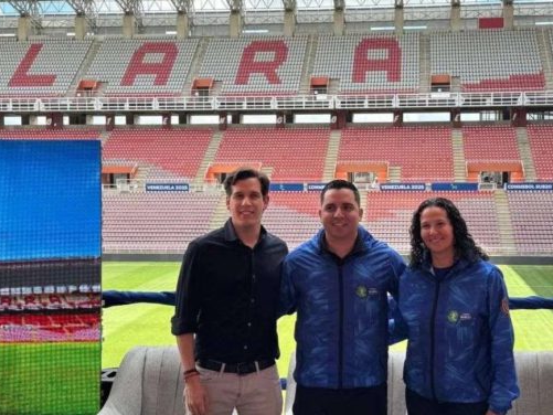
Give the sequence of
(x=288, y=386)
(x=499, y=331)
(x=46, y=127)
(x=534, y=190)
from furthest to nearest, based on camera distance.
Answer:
(x=46, y=127) → (x=534, y=190) → (x=288, y=386) → (x=499, y=331)

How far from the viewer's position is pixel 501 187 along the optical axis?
2713cm

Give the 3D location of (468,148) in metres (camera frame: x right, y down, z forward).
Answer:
(9.41, -2.89, 30.25)

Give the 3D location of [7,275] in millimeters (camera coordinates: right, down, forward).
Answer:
(-1532, 386, 3496)

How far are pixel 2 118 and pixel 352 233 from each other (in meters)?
36.8

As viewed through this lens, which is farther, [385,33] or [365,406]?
[385,33]

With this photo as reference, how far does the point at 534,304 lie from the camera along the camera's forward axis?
3582mm

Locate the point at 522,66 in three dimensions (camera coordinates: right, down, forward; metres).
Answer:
(13.25, -7.58, 33.27)

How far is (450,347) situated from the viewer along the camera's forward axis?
2749 millimetres

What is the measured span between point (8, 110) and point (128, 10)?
9.59 m

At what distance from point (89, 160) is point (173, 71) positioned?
33.4 metres

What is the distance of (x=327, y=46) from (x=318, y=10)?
2.71m

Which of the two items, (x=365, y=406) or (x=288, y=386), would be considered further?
(x=288, y=386)

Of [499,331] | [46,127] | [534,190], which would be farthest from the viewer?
[46,127]

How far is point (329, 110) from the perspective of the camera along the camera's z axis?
3333cm

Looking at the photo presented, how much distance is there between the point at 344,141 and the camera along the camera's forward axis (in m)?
31.7

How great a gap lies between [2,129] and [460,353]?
1441 inches

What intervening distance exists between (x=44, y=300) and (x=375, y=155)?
27.8 meters

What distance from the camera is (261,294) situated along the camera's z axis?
113 inches

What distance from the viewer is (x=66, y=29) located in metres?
40.6

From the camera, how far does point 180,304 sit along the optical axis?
2.87 metres

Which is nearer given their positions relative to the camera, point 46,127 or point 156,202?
point 156,202

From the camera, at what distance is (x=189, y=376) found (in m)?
2.84
